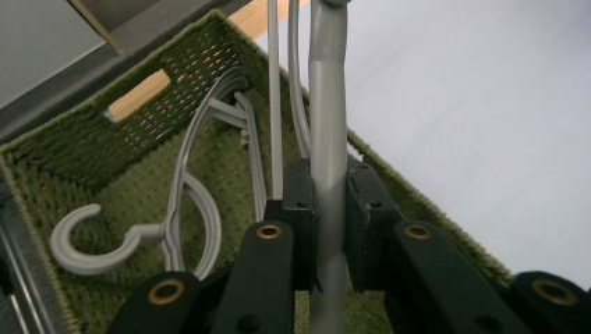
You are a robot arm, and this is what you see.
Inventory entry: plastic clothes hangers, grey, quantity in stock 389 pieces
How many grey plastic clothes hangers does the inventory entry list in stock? The entry lists 389 pieces in stock.
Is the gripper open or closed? Closed around a grey object
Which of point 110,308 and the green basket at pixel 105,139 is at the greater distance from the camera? green basket at pixel 105,139
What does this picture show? A black gripper holds a grey plastic piece above a green woven basket with a grey hanger inside, next to a plain white surface.
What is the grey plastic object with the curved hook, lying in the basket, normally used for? Hanging up clothes
